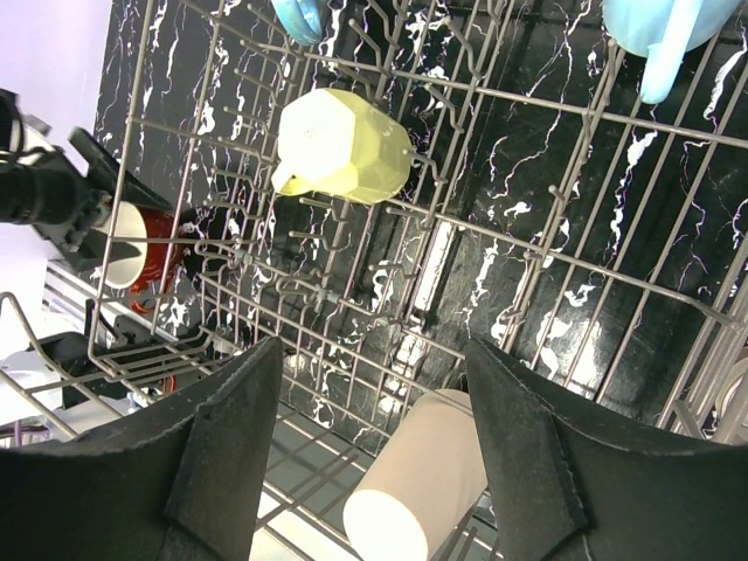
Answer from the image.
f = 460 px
To keep the cup from colliding with the light blue mug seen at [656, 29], which sideways direction in the image should it not be moved, left or right?
right
Would pushing the cup to the left, as seen from the camera, move it toward the light blue mug?
no
